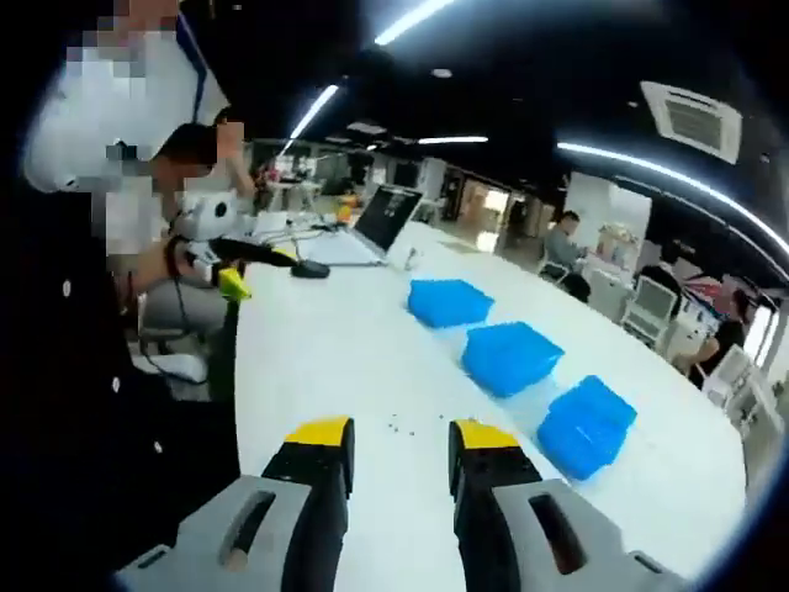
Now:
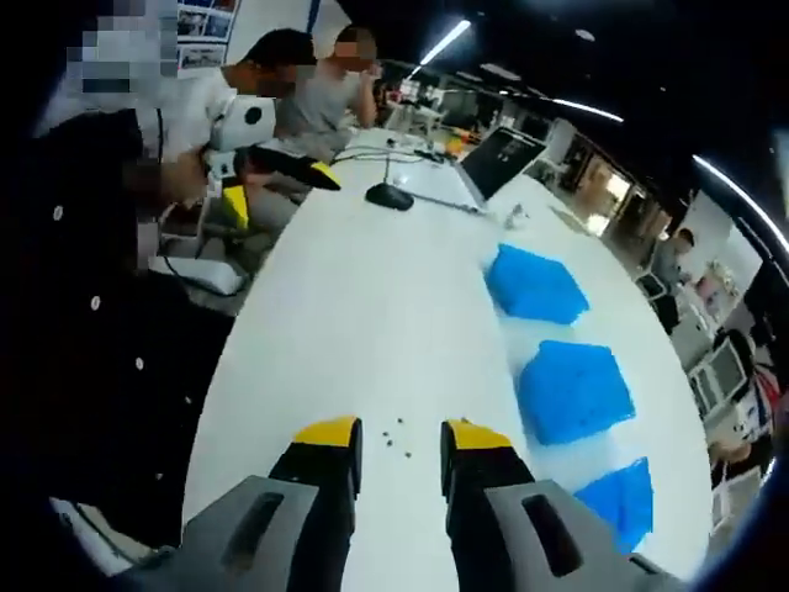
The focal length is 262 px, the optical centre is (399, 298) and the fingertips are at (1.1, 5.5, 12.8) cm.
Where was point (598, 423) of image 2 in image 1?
[538, 371]
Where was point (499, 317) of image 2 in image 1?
[430, 332]
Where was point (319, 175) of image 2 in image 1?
[281, 257]
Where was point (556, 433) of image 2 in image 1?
[508, 383]
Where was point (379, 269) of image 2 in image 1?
[327, 325]
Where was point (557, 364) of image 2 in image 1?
[486, 343]
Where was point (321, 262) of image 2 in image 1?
[281, 330]
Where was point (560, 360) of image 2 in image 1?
[487, 340]
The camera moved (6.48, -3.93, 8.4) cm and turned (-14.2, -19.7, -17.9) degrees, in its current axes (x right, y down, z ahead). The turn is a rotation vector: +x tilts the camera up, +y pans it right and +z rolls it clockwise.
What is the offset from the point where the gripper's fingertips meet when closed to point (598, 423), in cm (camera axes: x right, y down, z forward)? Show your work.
Same point in image 1: (538, 371)
Lens distortion: too large to triangulate
Estimated depth: about 21.7 cm
Right of the camera: about 23.7 cm
Down from the camera: about 15.0 cm
From the fingertips = (right, down, depth) - fingertips = (23.7, 15.0, 21.7) - (1.1, 5.5, 12.8) = (22.6, 9.5, 8.9) cm
If I closed now, would that point be between the fingertips? no
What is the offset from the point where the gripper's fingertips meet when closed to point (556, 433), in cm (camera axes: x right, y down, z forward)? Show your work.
Same point in image 1: (508, 383)
Lens distortion: too large to triangulate
Estimated depth: about 21.1 cm
Right of the camera: about 16.5 cm
Down from the camera: about 14.2 cm
From the fingertips = (right, down, depth) - fingertips = (16.5, 14.2, 21.1) - (1.1, 5.5, 12.8) = (15.4, 8.7, 8.3) cm
If I closed now, would that point be between the fingertips? no
